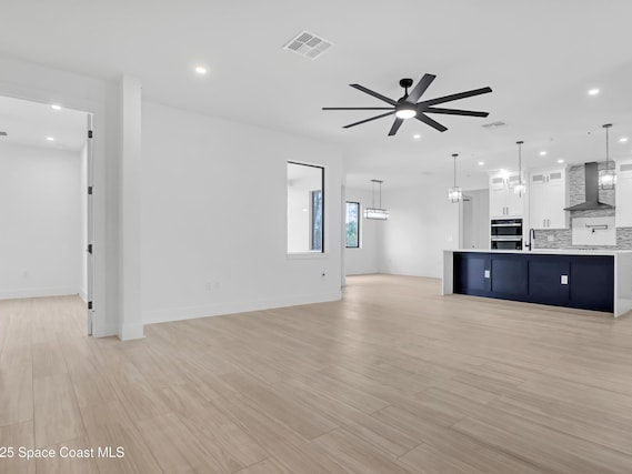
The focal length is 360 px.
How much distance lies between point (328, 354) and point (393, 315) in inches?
85.1

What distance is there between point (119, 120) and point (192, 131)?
112 cm

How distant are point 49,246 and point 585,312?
32.1 ft

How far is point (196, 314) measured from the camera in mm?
5337

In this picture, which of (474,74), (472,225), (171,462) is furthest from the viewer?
(472,225)

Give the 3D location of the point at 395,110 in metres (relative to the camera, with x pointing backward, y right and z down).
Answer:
(-3.93, 0.88, -1.38)

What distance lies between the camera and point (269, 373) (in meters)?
3.09

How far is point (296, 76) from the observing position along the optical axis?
164 inches

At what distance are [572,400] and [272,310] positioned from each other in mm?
4291

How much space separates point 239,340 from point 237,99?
3.11 m

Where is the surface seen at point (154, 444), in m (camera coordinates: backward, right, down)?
(-2.03, -0.88, 1.14)

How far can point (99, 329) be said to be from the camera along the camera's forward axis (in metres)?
4.35

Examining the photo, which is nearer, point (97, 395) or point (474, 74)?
point (97, 395)

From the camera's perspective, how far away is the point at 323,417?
2.30 meters

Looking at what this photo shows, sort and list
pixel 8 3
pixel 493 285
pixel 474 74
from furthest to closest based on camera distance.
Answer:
pixel 493 285 > pixel 474 74 > pixel 8 3

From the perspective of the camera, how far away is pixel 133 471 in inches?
71.1

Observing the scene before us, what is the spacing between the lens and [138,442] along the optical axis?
6.75 ft

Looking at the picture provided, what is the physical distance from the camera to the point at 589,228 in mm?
8165

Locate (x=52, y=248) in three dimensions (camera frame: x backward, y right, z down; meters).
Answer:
(-7.39, -5.20, 0.22)

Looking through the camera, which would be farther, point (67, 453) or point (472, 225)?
point (472, 225)

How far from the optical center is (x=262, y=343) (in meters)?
4.00

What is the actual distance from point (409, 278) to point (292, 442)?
991 centimetres
